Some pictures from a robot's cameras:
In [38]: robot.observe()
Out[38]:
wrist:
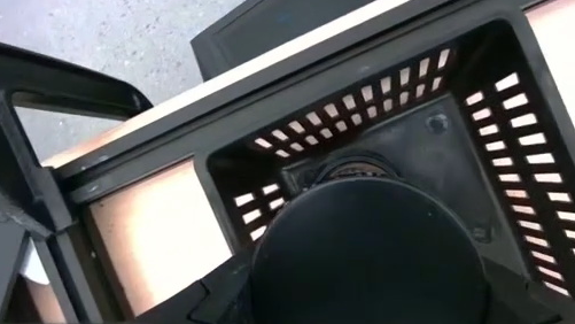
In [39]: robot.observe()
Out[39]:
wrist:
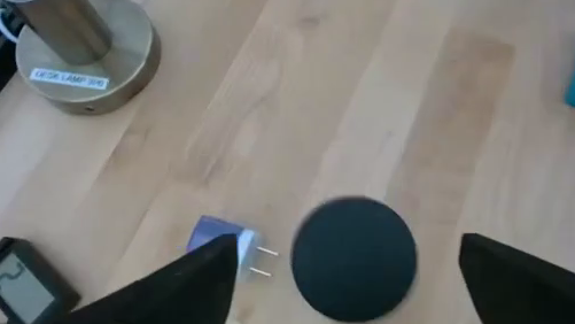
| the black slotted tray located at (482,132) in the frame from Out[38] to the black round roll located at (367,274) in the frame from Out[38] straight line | 10.5 cm. |
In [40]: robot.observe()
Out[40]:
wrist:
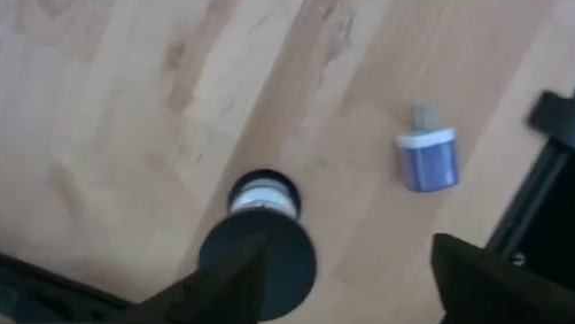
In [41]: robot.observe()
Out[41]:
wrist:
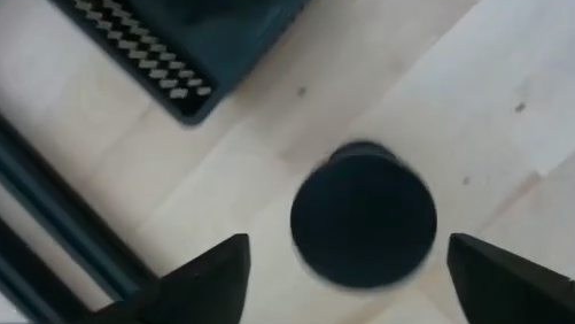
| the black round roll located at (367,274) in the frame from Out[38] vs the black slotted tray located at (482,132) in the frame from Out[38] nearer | The black round roll. |
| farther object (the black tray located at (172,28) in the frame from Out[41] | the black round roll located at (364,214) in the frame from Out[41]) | The black tray. |
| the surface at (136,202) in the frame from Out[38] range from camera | 19.5 cm. |
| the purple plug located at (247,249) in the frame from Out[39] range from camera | 21.1 cm. |
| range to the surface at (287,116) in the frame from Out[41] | 20.9 cm. |
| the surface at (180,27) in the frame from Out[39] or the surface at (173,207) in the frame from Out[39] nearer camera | The surface at (173,207) in the frame from Out[39]. |
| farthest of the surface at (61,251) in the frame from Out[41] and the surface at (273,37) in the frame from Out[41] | The surface at (61,251) in the frame from Out[41]. |
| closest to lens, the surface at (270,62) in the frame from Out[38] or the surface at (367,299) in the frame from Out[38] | The surface at (367,299) in the frame from Out[38]. |
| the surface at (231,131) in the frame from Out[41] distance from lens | 21.6 cm. |
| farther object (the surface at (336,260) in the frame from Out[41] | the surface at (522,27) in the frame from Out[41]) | The surface at (522,27) in the frame from Out[41]. |
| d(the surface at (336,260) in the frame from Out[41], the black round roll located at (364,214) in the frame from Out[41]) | 1.6 cm. |
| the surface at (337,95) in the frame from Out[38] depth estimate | 12.1 cm. |
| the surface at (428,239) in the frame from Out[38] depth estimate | 6.8 cm. |
